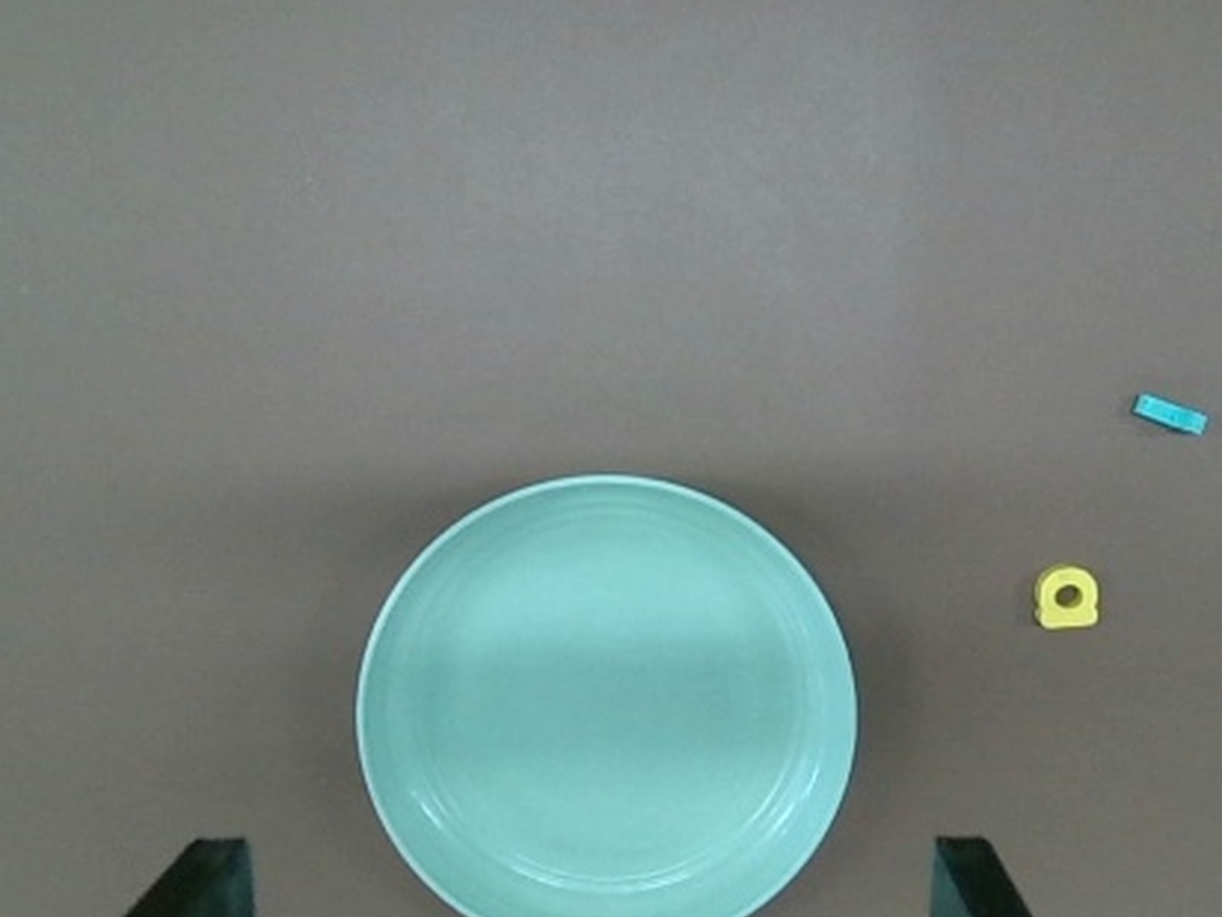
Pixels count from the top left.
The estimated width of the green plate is 20 centimeters.
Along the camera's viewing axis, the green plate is 47 centimeters out.
